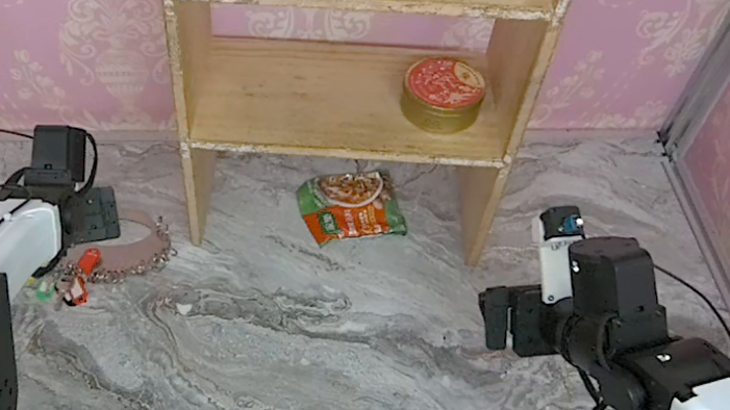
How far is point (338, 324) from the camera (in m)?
1.021
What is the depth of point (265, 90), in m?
0.996
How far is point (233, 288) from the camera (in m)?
1.048
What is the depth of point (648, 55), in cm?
115.7
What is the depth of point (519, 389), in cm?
95.5
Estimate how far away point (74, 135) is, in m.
0.846
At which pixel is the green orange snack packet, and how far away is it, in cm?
(334, 205), 112.8 cm
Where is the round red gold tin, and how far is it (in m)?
(438, 96), 0.929 m
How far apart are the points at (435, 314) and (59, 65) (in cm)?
66.3
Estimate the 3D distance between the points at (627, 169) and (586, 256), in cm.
63.0
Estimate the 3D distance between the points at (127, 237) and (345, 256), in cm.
31.2
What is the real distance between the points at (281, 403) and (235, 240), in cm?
25.8
